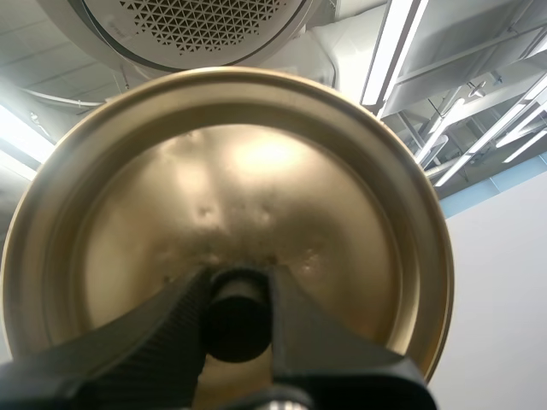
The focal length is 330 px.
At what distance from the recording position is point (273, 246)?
140mm

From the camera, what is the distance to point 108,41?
0.918 meters

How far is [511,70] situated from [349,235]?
355.5 centimetres

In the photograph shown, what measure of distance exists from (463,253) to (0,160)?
1759mm

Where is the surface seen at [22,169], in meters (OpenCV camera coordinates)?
(-1.182, -0.160, 1.513)

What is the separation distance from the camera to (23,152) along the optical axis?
1456mm

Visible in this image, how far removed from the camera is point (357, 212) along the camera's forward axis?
139mm

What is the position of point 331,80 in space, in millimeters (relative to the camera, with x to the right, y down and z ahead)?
(309, -740, 1985)

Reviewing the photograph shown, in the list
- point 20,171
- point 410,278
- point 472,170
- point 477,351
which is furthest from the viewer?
point 472,170

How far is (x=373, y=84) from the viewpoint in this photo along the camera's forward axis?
1.991 m

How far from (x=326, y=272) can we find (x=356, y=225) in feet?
0.078

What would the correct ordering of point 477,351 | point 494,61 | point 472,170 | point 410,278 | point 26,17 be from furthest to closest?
point 472,170, point 494,61, point 26,17, point 477,351, point 410,278

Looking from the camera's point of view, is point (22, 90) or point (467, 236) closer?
point (467, 236)

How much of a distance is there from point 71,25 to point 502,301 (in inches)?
44.87

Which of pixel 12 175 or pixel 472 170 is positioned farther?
pixel 472 170

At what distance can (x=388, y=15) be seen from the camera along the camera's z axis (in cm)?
152.7

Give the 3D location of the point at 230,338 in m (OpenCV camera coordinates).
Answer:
(-0.017, 0.045, 0.112)

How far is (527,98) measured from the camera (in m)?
3.006

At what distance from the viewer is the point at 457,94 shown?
2.965 meters

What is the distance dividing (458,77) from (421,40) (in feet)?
2.420

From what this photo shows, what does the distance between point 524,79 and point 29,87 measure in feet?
12.202

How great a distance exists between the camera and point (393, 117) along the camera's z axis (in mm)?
3565

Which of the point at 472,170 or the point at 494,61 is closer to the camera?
the point at 494,61
